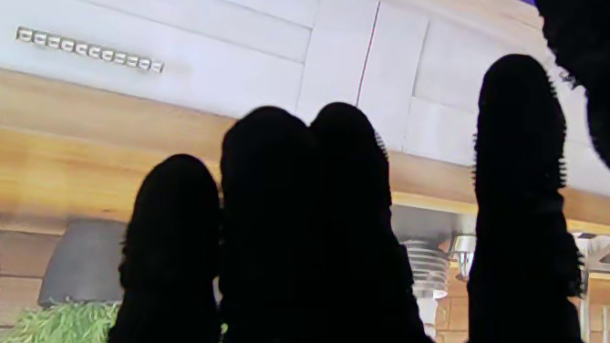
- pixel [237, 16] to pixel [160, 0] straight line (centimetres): 5
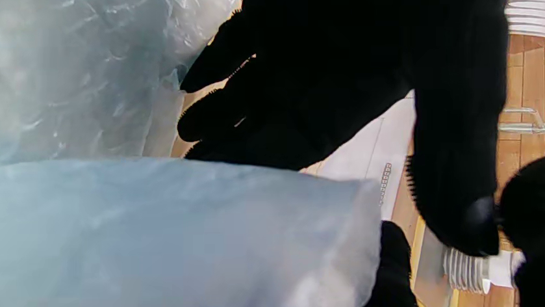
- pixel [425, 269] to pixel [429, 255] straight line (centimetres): 2
